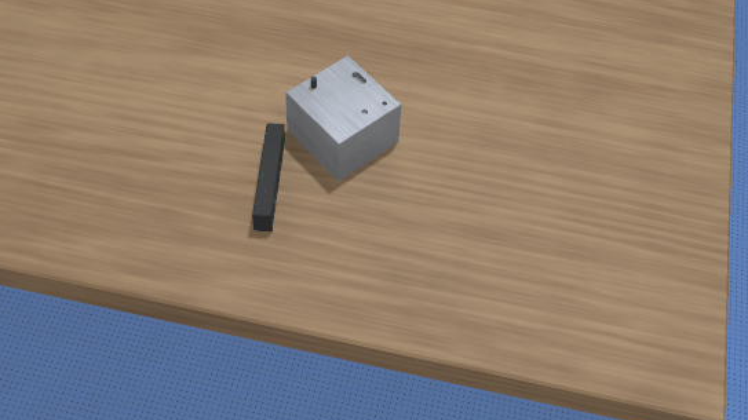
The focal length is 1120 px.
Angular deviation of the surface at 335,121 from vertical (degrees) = 90 deg
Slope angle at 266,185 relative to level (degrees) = 1 deg
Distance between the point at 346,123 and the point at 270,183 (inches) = 2.8 inches
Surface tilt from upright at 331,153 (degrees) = 0 deg
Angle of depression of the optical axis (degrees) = 56 deg
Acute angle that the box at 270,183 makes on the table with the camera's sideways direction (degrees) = 87 deg
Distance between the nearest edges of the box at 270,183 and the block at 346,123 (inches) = 0.3 inches
